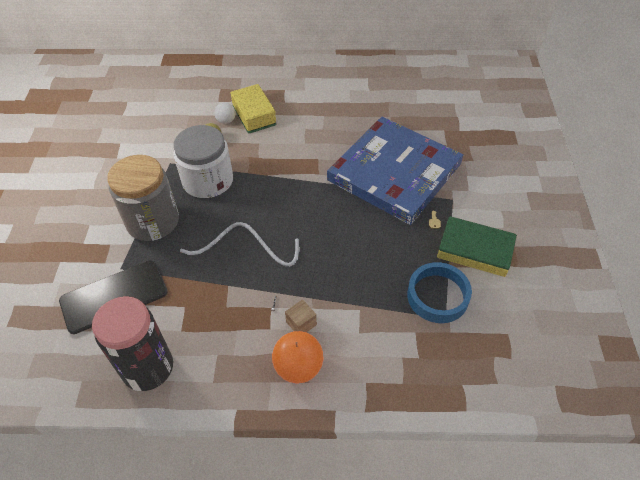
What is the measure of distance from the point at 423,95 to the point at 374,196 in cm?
31.1

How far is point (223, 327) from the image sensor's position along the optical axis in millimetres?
849

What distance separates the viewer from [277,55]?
1.243 metres

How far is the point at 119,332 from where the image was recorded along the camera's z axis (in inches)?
27.19

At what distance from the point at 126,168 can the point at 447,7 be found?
28.33 inches

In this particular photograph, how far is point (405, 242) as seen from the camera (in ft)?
3.081

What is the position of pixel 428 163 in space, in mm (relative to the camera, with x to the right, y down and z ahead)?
(189, -133, 1009)

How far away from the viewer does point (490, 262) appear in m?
0.882

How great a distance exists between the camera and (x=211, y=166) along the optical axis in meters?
0.941

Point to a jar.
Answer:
(133, 343)

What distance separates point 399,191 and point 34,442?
4.029 feet

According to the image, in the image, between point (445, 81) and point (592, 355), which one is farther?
point (445, 81)

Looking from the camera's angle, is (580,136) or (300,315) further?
(580,136)

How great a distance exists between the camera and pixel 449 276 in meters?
0.891

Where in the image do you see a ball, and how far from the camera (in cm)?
(224,113), 108.4 cm

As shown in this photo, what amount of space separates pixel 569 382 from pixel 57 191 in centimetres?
87.6

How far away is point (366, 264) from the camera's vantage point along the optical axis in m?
0.914

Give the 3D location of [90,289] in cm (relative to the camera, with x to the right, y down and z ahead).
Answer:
(-34.9, 7.5, 88.1)
